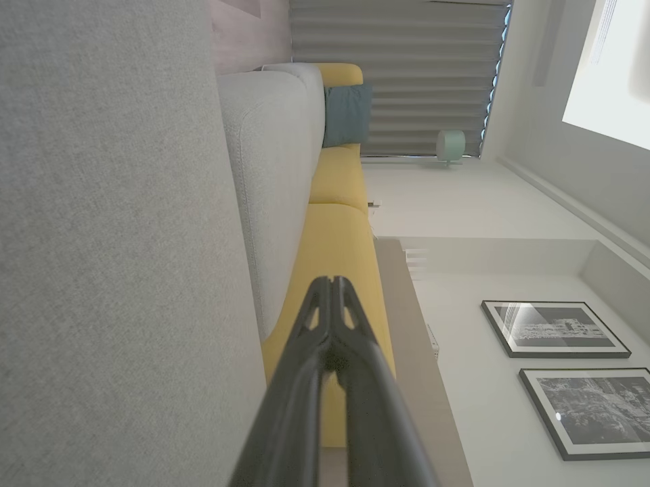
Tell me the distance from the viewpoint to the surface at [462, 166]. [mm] Looks like 3615 millimeters.
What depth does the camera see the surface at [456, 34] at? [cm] About 327.2 centimeters.
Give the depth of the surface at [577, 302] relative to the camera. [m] Around 1.958 meters.
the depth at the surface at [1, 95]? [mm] Its depth is about 126 millimeters.
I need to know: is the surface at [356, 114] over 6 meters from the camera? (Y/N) N
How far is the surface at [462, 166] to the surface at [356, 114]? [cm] 152.5 centimeters
